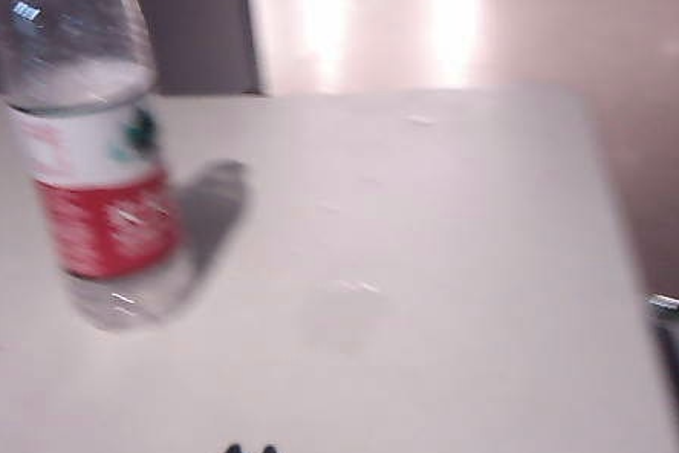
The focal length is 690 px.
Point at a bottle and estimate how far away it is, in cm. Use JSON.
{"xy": [64, 23], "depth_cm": 29.6}
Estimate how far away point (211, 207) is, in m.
0.484
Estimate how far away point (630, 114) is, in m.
2.366
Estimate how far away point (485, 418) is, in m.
0.303
